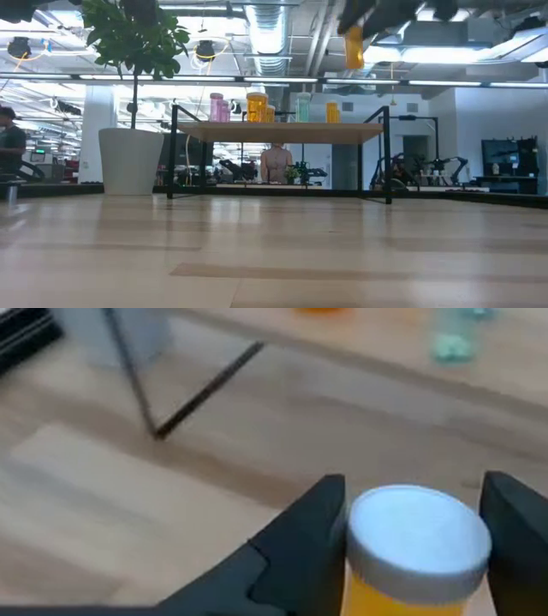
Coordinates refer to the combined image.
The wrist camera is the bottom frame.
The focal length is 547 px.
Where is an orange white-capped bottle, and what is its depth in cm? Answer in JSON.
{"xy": [401, 588], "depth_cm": 9.0}
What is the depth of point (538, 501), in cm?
9.0
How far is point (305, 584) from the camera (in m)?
0.067
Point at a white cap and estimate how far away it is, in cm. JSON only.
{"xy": [415, 540], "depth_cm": 9.5}
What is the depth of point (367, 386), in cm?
53.0
